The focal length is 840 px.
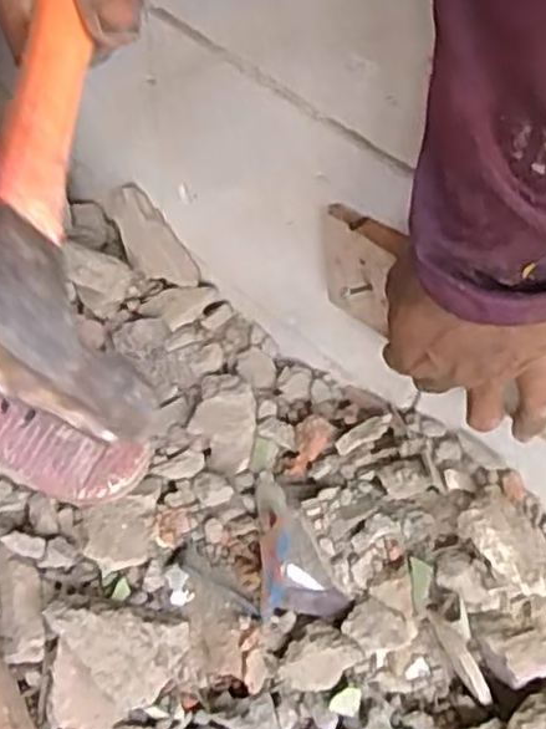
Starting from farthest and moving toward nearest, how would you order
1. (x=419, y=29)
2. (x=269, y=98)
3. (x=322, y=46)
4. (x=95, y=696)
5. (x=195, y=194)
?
(x=195, y=194) → (x=95, y=696) → (x=269, y=98) → (x=322, y=46) → (x=419, y=29)

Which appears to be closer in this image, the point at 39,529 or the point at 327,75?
the point at 327,75

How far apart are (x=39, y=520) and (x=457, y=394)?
0.320 meters

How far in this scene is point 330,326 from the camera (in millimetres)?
625

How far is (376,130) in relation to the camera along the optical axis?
478mm

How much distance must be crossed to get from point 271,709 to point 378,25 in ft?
1.420

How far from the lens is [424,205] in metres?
0.358

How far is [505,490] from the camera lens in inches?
22.26

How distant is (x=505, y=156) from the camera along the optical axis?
0.315 metres

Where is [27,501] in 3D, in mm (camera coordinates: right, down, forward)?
(-187, 105, 629)

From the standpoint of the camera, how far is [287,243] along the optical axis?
60.3 centimetres

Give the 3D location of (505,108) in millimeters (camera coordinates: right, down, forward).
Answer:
(81, -89, 299)

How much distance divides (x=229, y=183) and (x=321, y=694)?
36.6cm

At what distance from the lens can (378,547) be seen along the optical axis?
0.584 m

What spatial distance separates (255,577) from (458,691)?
0.159 m

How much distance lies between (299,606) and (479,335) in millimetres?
270

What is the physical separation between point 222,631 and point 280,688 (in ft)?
0.187

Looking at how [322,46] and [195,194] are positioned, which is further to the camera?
[195,194]

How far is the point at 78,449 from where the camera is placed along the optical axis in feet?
1.912

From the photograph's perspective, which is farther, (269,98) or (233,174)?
(233,174)

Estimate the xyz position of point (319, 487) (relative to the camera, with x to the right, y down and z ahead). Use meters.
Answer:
(0.033, 0.090, 0.614)

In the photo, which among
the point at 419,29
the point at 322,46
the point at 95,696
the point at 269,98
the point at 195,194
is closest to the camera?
the point at 419,29

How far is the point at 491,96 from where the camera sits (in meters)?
0.300
